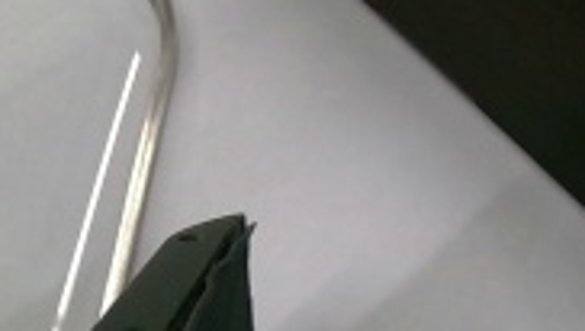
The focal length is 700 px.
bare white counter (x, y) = <396, 326>
